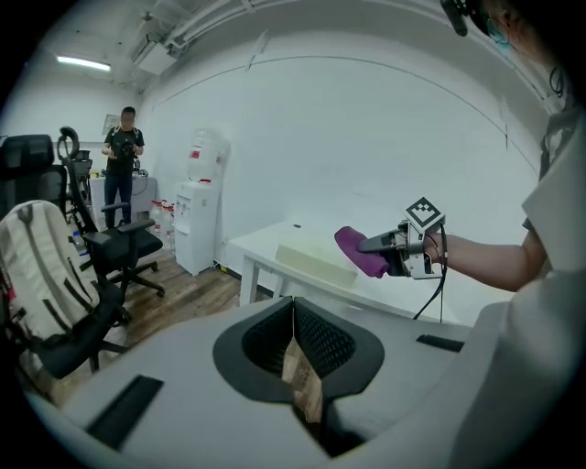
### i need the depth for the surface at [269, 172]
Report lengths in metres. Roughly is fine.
The surface at [269, 172] sits about 1.02 m away.

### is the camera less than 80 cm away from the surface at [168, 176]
No

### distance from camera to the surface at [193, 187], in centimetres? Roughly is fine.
The surface at [193, 187] sits about 94 cm away.

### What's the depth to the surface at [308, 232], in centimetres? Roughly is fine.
It's 85 cm away.

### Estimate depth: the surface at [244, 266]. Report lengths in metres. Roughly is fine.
Roughly 0.52 m.

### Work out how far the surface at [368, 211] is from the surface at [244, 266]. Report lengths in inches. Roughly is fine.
~32 in

